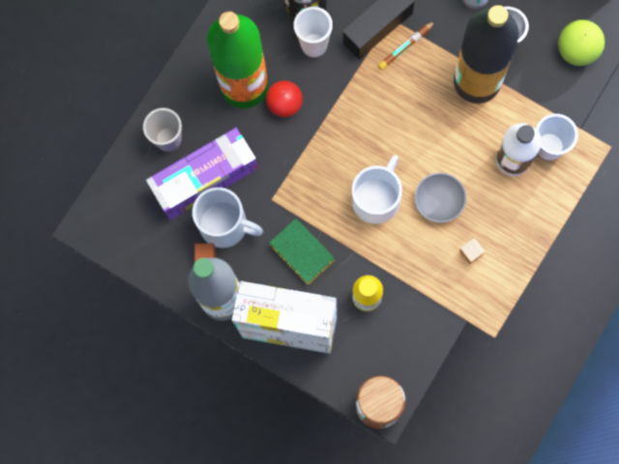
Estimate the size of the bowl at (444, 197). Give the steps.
Real size ≈ 8.9 cm
Edge pixels: (415, 197), (465, 197)
Size in pixels = 465 - 415 = 50 px
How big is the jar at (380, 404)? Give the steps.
Real size ≈ 8.5 cm
Edge pixels: (380, 376), (380, 427)
Size in pixels = 427 - 376 = 51 px
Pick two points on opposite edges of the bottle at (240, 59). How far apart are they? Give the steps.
Real size ≈ 8.3 cm
Edge pixels: (214, 64), (262, 55)
Size in pixels = √((262 - 214)² + (64 - 55)²) = 49 px
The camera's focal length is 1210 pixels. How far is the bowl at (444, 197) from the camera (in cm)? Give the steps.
Distance = focal length · real size / size in pixels = 1210 · 8.9 / 50 = 215.4 cm
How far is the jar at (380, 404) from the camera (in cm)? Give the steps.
Distance = focal length · real size / size in pixels = 1210 · 8.5 / 51 = 201.7 cm
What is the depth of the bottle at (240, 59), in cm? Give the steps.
Distance = focal length · real size / size in pixels = 1210 · 8.3 / 49 = 205.0 cm
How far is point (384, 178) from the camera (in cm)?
216.4
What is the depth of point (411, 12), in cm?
223.8
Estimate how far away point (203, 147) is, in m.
2.136
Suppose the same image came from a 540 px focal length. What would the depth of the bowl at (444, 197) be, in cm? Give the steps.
Distance = focal length · real size / size in pixels = 540 · 8.9 / 50 = 96.1 cm
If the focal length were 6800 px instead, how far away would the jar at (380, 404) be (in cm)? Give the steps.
Distance = focal length · real size / size in pixels = 6800 · 8.5 / 51 = 1133.3 cm
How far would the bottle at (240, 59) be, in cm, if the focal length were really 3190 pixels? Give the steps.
Distance = focal length · real size / size in pixels = 3190 · 8.3 / 49 = 540.3 cm
